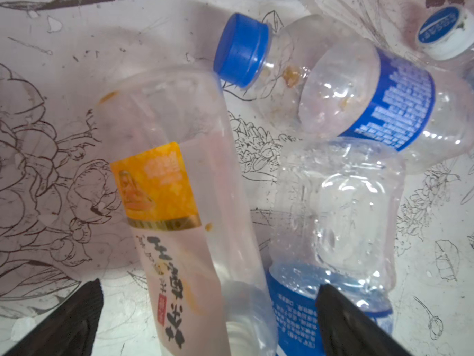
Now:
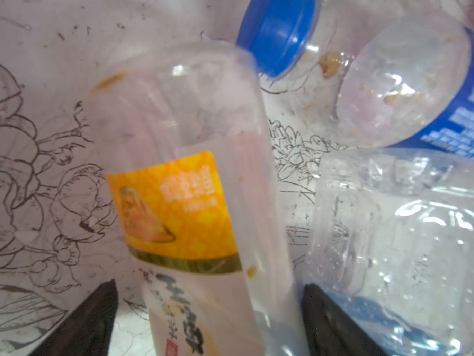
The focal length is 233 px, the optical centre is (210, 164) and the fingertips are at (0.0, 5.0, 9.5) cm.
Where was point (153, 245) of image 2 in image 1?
[142, 213]
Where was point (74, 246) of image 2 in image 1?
[86, 227]
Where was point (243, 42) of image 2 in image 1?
[218, 61]
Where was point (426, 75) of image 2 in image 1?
[349, 84]
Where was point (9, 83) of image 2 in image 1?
[35, 96]
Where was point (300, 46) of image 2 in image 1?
[259, 64]
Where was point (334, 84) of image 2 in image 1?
[295, 92]
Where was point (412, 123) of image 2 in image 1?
[346, 119]
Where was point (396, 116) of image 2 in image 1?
[333, 114]
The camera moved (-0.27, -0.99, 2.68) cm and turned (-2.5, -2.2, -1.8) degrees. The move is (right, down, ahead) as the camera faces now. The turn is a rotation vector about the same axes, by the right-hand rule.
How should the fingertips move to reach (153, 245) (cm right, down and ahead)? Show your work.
Match in image 1: (142, 213)
Lens distortion: small
Without the rotation = (142, 213) rotated by (2.5, 2.2, 1.8) degrees = (151, 200)
Parallax in y = 200 − 245 = -45 px
Pixels from centre = 200 − 164 = 36 px
Depth = (focal length × move down − pixels from centre × move ahead) / parallax = (233 × (-0.99) − 36 × 2.68) / (-45) = (-230.67 − 96.48) / (-45) = -327.15 / (-45) = 7.3 cm
Right of the camera = (x − centre x) × depth / focal length = (153 − 210) × 7.3 / 233 = -1.8 cm
Down from the camera = (y − centre y) × depth / focal length = (245 − 164) × 7.3 / 233 = 2.5 cm
Offset = (right, down, depth) − fingertips = (-1.8, 2.5, 7.3) − (0.0, 5.0, 9.5) = (-1.8, -2.5, -2.2) cm
Between the fingers? no
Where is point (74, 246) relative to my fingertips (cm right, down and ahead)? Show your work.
Match in image 1: (86, 227)
Lens distortion: small
Without the rotation = (86, 227) rotated by (2.5, 2.2, 1.8) degrees = (97, 211)
Parallax in y = 211 − 246 = -35 px
Pixels from centre = 211 − 164 = 47 px
Depth = (focal length × move down − pixels from centre × move ahead) / parallax = (233 × (-0.99) − 47 × 2.68) / (-35) = (-230.67 − 125.96) / (-35) = -356.63 / (-35) = 10.2 cm
Right of the camera ≈ -5.9 cm
Down from the camera ≈ 3.4 cm
Offset = (right, down, depth) − fingertips = (-5.9, 3.4, 10.2) − (0.0, 5.0, 9.5) = (-5.9, -1.6, 0.7) cm
Between the fingers? no
